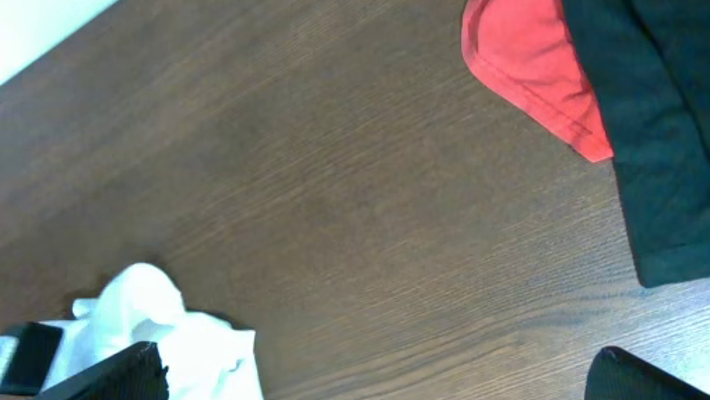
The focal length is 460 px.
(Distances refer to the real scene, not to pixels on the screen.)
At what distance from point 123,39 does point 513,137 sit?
368 mm

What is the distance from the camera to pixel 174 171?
0.420 meters

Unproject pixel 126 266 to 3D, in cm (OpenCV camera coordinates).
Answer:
(-21.5, 6.3, 43.5)

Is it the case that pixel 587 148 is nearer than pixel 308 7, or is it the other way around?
pixel 587 148

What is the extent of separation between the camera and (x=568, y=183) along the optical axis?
0.319 metres

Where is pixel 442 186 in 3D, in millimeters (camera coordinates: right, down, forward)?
(68, -10, 347)

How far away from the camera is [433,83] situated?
34.9 cm

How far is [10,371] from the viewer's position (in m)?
0.281

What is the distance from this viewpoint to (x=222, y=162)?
15.93 inches

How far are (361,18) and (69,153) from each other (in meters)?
0.316

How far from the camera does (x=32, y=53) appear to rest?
1.512 feet

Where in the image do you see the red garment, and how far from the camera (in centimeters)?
(534, 55), 32.2 centimeters

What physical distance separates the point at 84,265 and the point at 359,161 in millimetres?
295

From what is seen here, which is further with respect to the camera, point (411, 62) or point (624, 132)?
point (411, 62)

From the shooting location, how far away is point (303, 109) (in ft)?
1.252

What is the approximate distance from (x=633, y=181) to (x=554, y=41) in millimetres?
114

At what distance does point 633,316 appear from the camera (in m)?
0.306

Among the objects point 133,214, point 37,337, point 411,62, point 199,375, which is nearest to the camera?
point 37,337
